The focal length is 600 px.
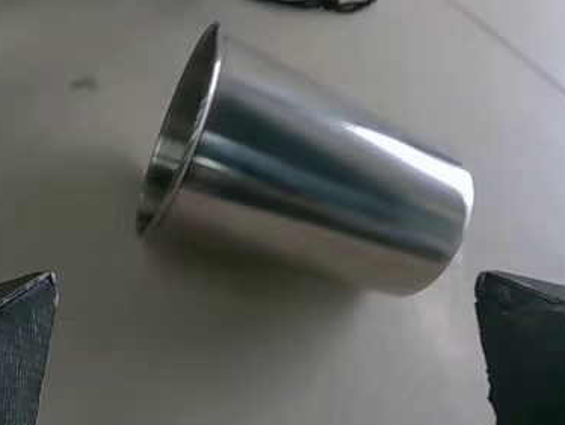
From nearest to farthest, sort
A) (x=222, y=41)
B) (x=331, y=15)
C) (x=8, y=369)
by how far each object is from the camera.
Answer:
(x=8, y=369)
(x=222, y=41)
(x=331, y=15)

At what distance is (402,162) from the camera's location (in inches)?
6.36

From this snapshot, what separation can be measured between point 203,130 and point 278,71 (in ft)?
0.095

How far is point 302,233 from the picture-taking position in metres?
0.152

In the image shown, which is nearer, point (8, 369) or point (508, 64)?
point (8, 369)

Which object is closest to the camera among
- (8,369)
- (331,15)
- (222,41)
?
(8,369)

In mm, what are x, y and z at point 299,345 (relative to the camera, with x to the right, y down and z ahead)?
(4, 35, 159)

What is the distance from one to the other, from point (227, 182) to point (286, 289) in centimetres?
4.3

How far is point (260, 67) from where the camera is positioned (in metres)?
0.146

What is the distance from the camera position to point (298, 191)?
5.76 inches

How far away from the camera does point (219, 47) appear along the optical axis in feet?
0.467

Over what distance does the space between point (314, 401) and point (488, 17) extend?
24.6cm

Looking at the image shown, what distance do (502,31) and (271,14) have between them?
14.0cm

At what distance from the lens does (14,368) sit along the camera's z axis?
0.076 metres

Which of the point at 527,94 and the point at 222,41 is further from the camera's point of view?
the point at 527,94

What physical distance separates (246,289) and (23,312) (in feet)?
0.281

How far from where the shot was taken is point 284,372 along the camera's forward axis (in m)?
0.152

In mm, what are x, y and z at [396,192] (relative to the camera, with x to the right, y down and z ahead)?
(29, -5, 158)

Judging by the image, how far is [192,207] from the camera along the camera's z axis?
0.139 metres

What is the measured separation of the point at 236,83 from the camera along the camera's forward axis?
0.457 ft

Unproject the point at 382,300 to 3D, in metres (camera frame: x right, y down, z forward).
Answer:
(0.029, 0.026, 0.181)
